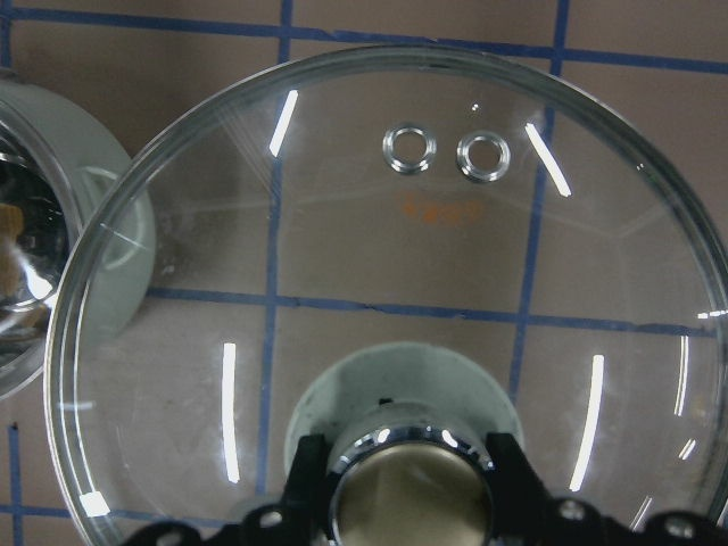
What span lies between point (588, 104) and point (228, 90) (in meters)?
0.110

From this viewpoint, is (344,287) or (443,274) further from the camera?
(443,274)

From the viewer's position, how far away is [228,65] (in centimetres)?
45.9

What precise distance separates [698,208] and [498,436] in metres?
0.097

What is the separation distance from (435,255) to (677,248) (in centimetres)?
27.1

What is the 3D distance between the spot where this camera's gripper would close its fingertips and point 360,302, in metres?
0.288

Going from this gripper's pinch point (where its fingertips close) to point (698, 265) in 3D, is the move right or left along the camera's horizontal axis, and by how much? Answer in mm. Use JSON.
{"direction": "right", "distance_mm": 100}

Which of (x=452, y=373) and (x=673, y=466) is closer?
(x=452, y=373)

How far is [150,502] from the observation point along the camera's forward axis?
217 millimetres

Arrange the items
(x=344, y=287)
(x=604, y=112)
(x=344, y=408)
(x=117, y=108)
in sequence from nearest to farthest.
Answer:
(x=344, y=408) < (x=604, y=112) < (x=344, y=287) < (x=117, y=108)

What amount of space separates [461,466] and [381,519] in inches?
0.89

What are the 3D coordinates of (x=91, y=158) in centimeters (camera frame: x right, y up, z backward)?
(-19.9, 8.3, -38.3)

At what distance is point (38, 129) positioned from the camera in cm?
34.4

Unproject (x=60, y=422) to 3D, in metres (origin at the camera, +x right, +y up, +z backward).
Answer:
(-0.102, -0.050, -0.175)

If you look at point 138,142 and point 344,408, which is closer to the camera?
point 344,408

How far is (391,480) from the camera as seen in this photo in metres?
0.123

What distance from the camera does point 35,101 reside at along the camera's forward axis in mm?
374

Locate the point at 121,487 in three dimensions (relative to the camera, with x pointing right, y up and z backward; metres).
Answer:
(-0.087, -0.076, -0.188)

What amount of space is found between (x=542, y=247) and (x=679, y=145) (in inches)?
6.16

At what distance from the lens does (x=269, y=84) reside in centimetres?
16.6

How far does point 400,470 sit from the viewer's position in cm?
12.3

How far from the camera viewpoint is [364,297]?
0.445 meters

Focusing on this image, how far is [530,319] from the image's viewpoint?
0.488 m

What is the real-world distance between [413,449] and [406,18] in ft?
1.380

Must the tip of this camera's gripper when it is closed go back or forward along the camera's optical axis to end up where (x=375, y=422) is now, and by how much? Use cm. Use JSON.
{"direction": "back", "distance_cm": 3.2}

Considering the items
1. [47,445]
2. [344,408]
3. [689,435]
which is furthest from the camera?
[47,445]

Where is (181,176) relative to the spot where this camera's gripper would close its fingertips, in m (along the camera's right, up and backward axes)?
(-0.075, 0.091, -0.021)
